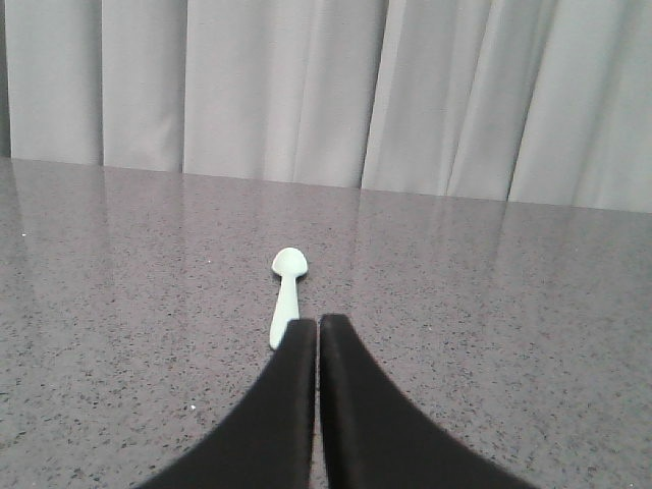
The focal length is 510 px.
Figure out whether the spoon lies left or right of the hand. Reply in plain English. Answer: My answer: left.
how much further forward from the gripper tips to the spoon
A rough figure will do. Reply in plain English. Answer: It's 0.31 meters.
